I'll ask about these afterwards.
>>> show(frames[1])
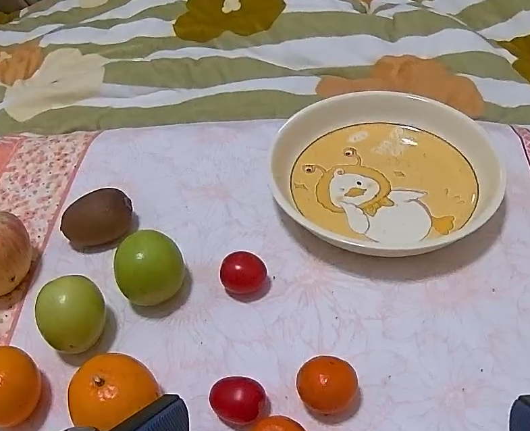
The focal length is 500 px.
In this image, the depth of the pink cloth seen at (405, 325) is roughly 0.335 metres.
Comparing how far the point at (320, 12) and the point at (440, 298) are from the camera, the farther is the point at (320, 12).
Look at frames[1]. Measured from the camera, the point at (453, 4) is 1.064 metres away.
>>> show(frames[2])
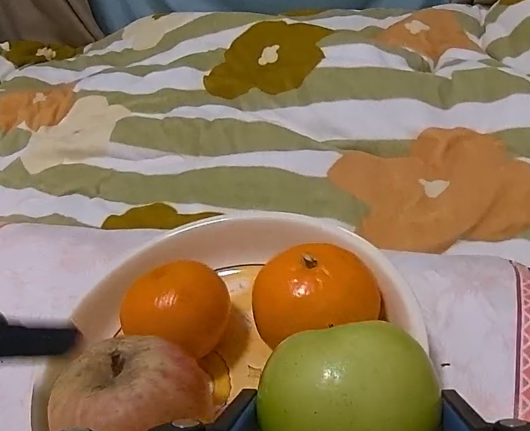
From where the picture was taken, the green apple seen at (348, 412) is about 0.108 metres away.
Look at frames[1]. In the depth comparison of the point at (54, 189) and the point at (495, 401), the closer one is the point at (495, 401).
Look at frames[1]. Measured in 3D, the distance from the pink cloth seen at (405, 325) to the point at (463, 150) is 0.190 metres.
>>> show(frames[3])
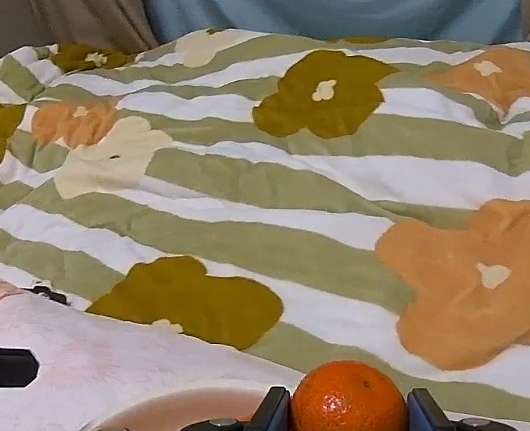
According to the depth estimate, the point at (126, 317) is 0.613 metres from the camera.
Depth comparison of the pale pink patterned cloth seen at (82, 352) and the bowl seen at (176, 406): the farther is the pale pink patterned cloth.
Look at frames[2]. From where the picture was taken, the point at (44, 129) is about 1.017 metres away.
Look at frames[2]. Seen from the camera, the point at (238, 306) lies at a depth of 0.284 metres.
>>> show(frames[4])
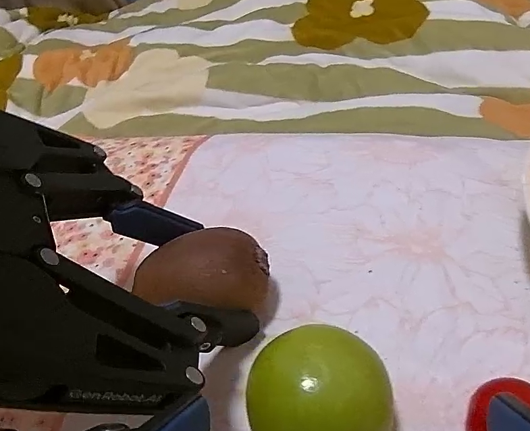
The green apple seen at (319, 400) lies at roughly 0.149 metres from the camera.
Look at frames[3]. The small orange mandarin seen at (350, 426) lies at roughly 0.119 metres from the camera.
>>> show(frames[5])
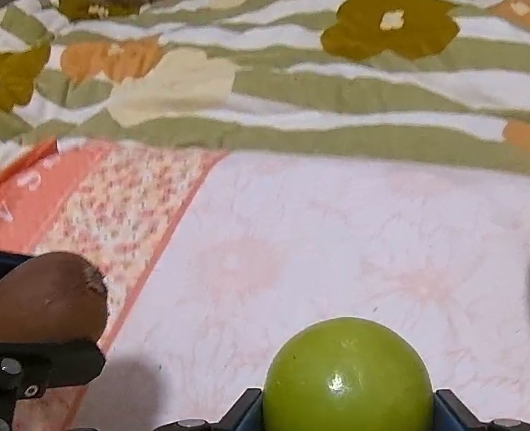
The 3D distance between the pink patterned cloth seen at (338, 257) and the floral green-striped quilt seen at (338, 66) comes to 0.616 metres.
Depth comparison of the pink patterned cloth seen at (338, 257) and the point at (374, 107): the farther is the point at (374, 107).
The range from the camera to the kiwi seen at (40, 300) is 0.172 metres.
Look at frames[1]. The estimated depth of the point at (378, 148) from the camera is 0.458 metres.
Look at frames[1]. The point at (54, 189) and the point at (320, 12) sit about 0.679 metres from each other.
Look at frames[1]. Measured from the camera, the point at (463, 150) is 0.435 metres away.
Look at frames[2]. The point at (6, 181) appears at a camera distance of 0.934 metres.
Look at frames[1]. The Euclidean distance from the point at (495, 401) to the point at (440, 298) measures 0.088 metres.
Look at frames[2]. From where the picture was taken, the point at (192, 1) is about 1.509 metres away.
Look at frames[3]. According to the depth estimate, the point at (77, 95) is 1.180 metres from the camera.
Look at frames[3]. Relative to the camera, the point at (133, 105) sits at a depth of 1.062 metres.
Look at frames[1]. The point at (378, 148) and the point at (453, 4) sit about 0.821 metres from each other.
